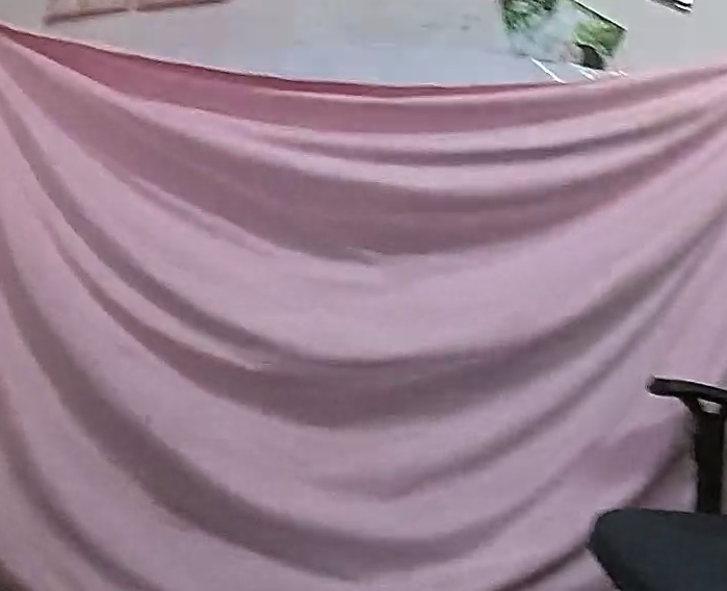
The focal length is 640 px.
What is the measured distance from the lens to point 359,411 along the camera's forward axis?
102.2 centimetres

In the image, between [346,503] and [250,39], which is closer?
[346,503]

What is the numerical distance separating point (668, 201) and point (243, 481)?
89.7 centimetres

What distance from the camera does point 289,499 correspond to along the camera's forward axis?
38.90 inches

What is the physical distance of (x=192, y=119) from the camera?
1055 mm

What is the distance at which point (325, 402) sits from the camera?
1.02 metres

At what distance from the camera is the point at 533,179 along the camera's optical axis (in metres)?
1.07

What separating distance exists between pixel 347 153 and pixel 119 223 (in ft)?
1.31

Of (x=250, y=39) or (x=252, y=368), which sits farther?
(x=250, y=39)

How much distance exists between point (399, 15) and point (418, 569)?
3.323 feet

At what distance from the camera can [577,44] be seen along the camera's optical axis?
1150 mm

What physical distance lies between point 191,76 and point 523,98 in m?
0.58

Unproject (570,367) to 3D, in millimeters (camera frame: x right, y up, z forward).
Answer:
(351, -115, 1045)

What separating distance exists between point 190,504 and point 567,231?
2.589 ft

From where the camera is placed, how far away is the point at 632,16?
115.9 centimetres

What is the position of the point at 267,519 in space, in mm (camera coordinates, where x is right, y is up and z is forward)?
(-158, -357, 980)

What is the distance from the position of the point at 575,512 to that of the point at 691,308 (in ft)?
1.42

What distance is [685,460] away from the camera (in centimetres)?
98.4

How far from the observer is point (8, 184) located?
1016mm

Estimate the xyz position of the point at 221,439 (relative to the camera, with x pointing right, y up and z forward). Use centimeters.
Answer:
(-23.2, -22.6, 99.9)
